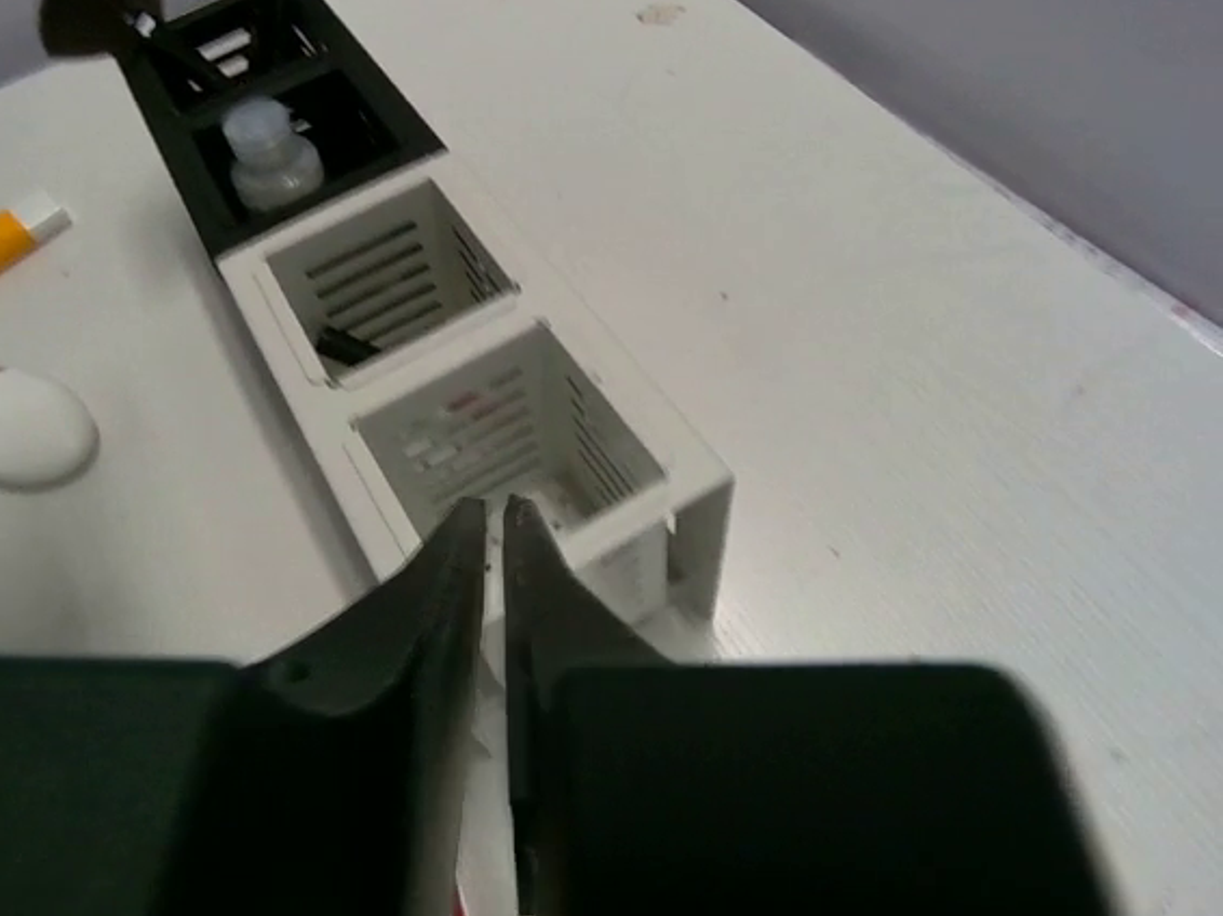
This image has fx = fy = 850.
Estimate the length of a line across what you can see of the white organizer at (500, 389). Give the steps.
Physical size: about 10.5 cm
Edge pixels: (337, 501), (626, 353)
Size in the image = sqrt((626 - 337)^2 + (501 - 353)^2) = 325 px
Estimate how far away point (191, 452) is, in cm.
44.5
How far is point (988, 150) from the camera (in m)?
0.49
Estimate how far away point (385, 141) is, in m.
0.37
